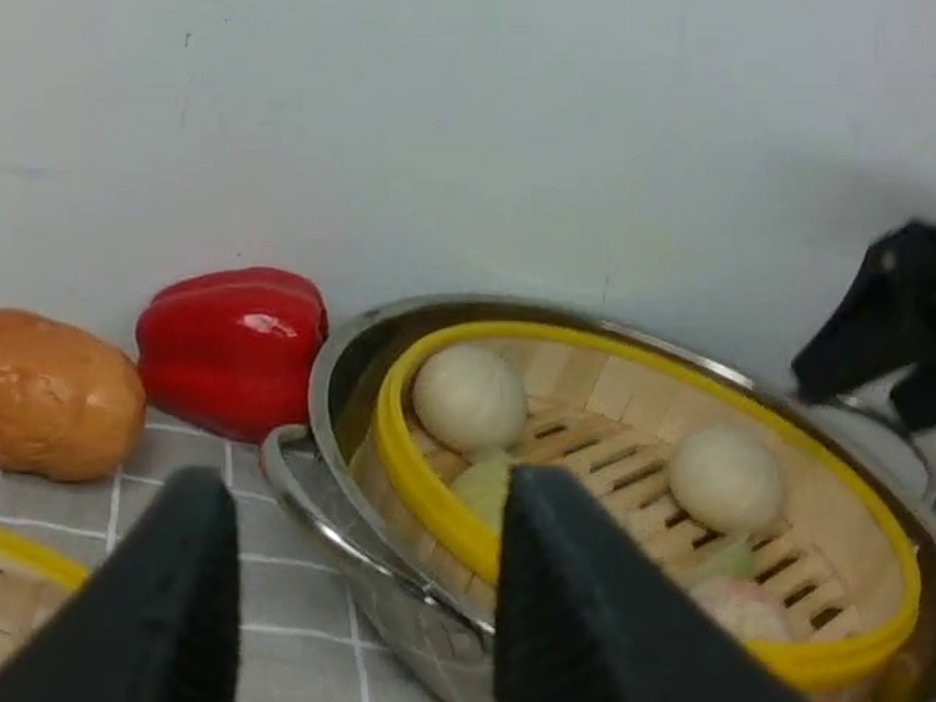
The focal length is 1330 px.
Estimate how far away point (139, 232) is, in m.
0.590
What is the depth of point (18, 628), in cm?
41.6
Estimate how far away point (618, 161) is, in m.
0.615
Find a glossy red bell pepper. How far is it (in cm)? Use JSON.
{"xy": [232, 327], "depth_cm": 56.2}
